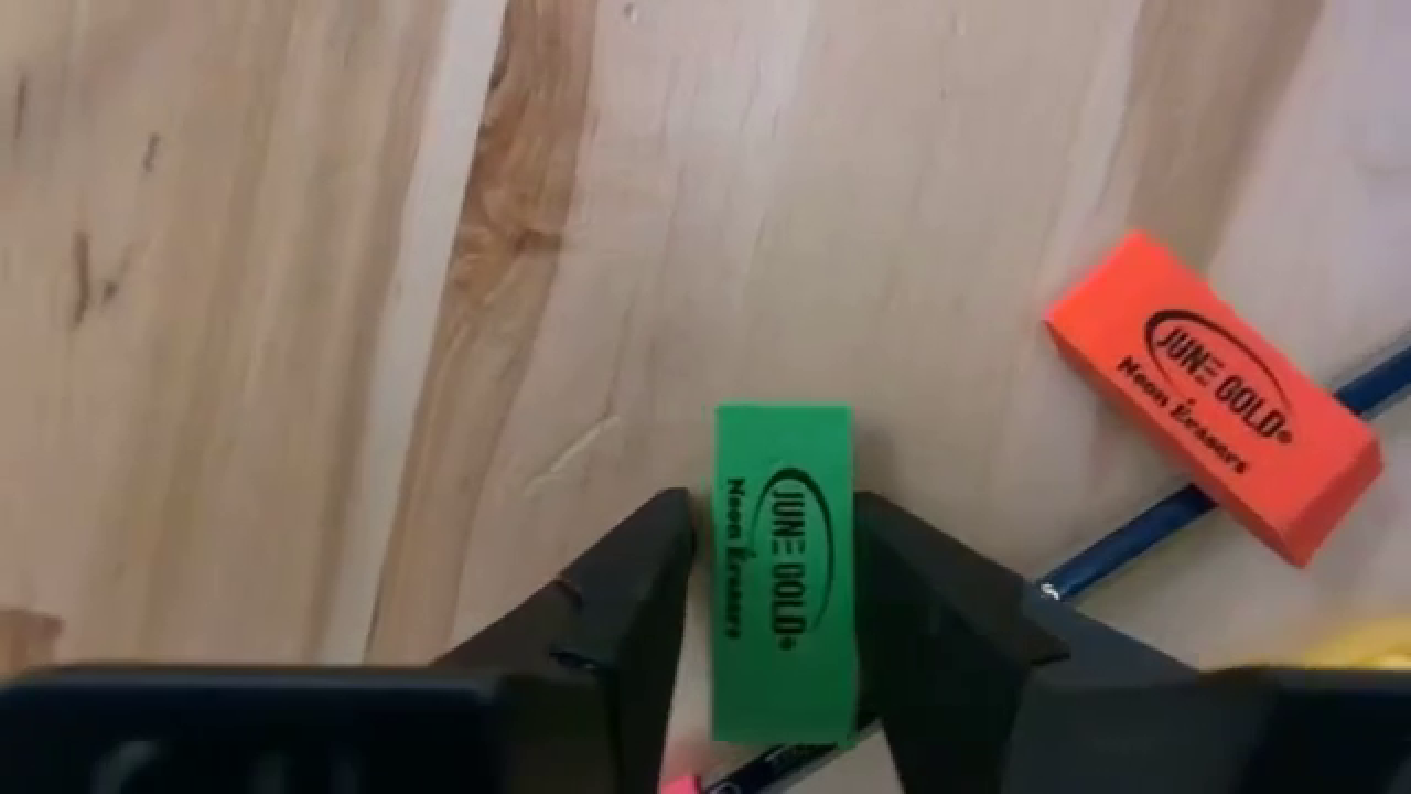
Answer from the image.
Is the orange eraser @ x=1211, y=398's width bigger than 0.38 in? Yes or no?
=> Yes.
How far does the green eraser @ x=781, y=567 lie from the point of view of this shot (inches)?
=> 3.8 in.
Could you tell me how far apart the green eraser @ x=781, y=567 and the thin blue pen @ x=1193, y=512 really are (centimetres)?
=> 6.9 cm.
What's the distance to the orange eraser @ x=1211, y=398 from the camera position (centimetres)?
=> 10.4 cm.
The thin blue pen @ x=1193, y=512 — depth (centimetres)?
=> 11.1 cm.
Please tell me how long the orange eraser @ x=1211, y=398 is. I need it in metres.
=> 0.050 m.
